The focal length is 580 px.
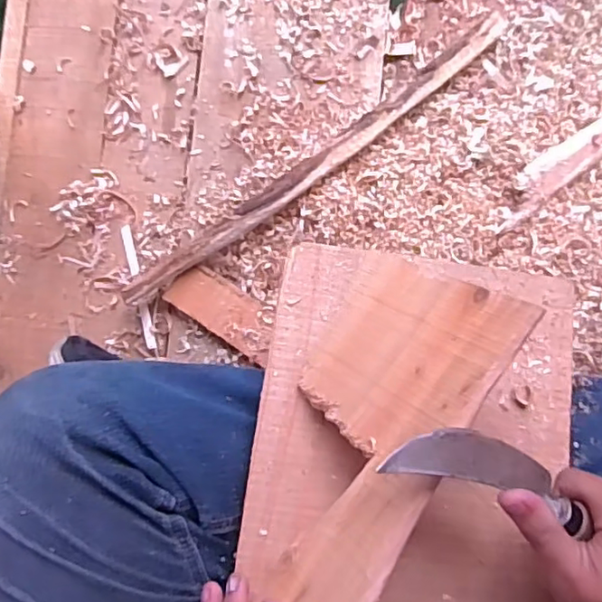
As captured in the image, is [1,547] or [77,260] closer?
[1,547]

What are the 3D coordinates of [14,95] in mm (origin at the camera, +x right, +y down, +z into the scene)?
(-274, -197, 560)

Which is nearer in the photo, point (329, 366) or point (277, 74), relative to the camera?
point (329, 366)

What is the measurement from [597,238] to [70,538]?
49.2 centimetres

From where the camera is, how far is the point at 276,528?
0.355m

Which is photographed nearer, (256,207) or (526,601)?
(526,601)

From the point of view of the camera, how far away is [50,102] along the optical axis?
1.836ft

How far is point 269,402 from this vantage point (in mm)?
369

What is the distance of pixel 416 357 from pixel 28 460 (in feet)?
0.732

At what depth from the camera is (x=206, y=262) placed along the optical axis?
549 mm

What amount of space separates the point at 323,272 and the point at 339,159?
0.628 ft

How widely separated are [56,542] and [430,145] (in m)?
0.447

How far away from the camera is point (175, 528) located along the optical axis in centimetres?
34.4

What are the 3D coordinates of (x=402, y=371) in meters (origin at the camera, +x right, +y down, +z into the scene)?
(0.056, 0.039, 0.319)

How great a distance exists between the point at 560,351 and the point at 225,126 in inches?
14.30

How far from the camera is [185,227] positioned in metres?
0.559

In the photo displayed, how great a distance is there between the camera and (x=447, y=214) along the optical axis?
0.549m

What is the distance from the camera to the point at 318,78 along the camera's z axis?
56.2 centimetres

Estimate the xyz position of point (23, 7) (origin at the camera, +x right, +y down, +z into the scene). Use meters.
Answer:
(-0.268, -0.284, 0.563)

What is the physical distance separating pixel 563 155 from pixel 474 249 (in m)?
0.118

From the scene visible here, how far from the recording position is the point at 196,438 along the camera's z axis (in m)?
0.371
